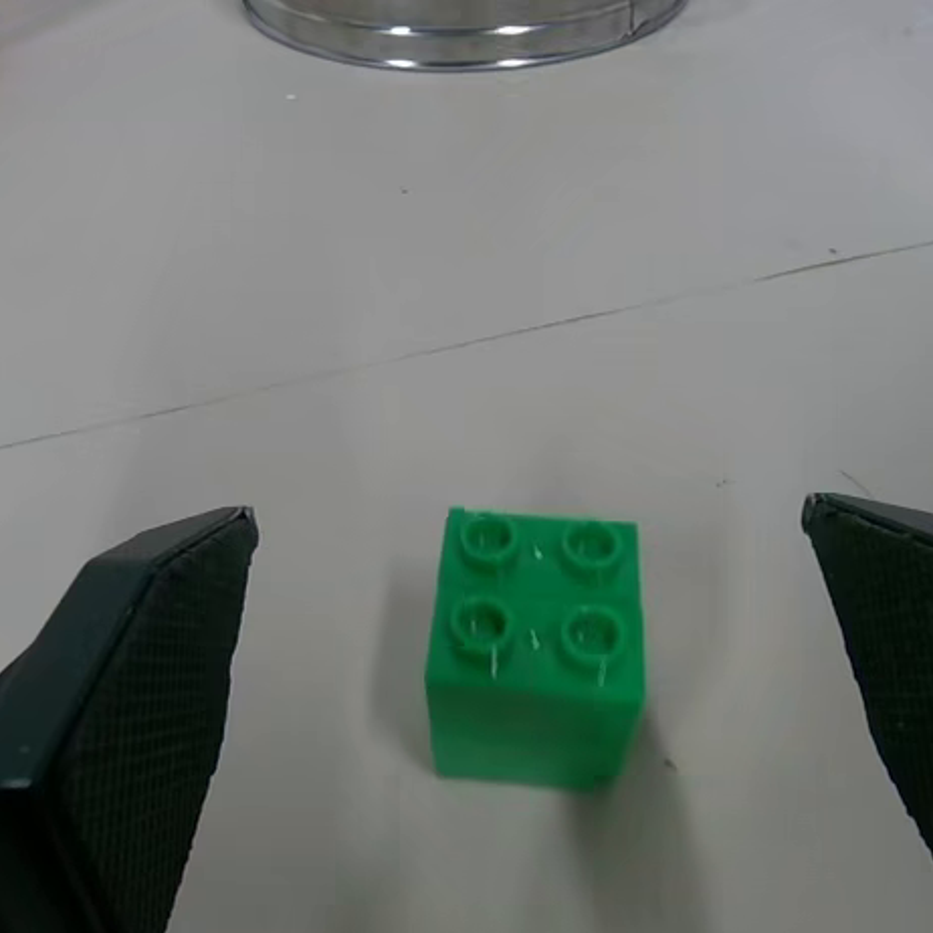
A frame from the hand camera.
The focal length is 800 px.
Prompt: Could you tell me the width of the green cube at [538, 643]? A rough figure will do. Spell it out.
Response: three centimetres

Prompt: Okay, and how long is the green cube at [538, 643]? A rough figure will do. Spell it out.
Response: five centimetres

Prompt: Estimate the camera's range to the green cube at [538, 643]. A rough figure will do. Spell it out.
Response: twelve centimetres

